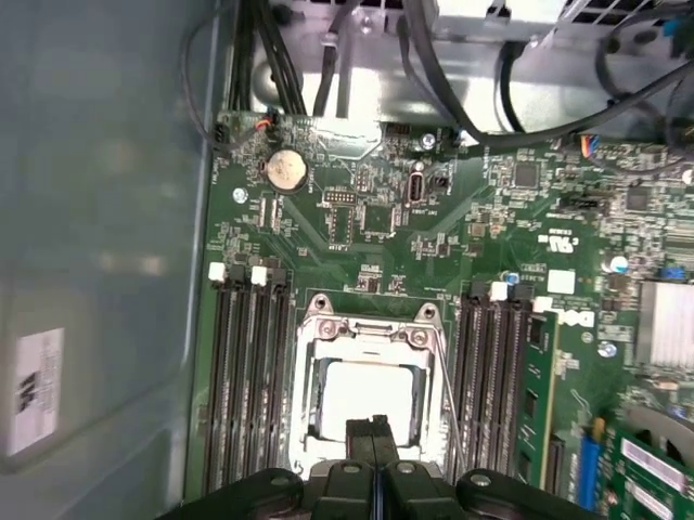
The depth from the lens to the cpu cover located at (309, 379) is 21 cm.
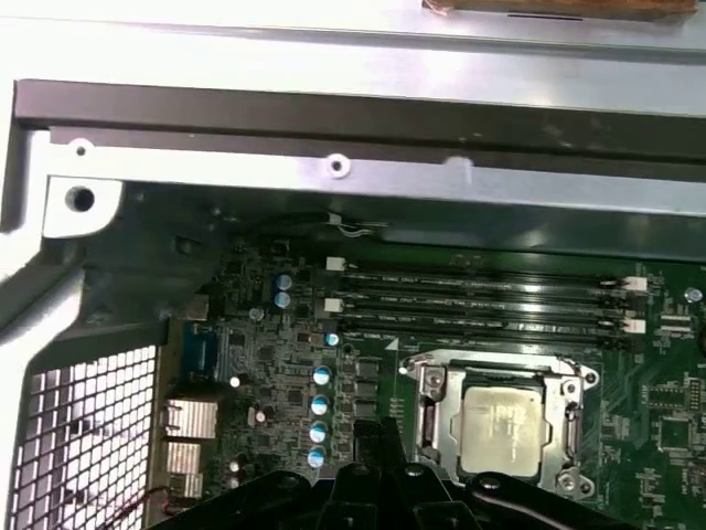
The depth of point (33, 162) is 9 cm.
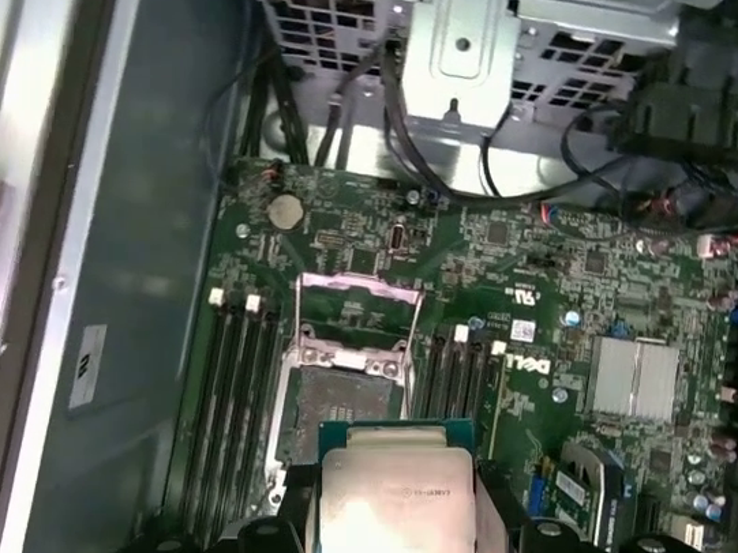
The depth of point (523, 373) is 31 cm.
